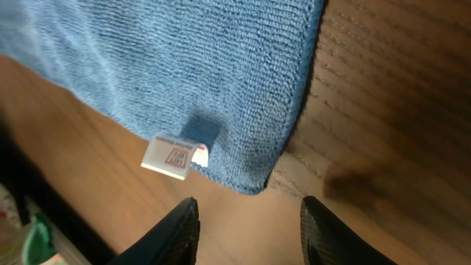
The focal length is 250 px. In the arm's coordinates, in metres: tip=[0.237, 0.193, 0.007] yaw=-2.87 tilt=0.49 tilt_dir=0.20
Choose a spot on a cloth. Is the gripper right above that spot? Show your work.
Cloth: at (182, 57)
Going straight down, the gripper lands at: (268, 186)
Gap right in the picture ≈ -0.042 m
Gap up in the picture ≈ 0.053 m
Picture right, in the arm's axes = (cos(yaw), sin(yaw)) = (cos(-2.87), sin(-2.87)) = (-0.963, -0.268)
Picture up, in the arm's axes = (-sin(yaw), cos(yaw)) = (0.268, -0.963)
Move = gap right * picture right + gap up * picture up = -0.042 * (-0.963, -0.268) + 0.053 * (0.268, -0.963) = (0.055, -0.040) m
New position = tip + move = (0.237, 0.193) + (0.055, -0.040) = (0.292, 0.153) m
Distance to move = sqrt(0.055^2 + (-0.040)^2) = 0.068 m
Lined up (within 0.02 m)? 0.068 >= 0.02, so no
